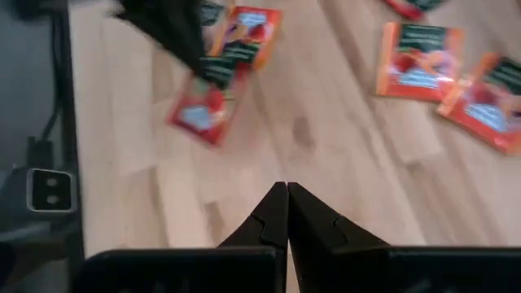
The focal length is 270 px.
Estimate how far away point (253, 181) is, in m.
0.253
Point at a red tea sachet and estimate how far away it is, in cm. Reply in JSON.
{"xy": [418, 69], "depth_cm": 24.3}
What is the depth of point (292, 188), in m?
0.098
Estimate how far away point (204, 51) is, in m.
0.224
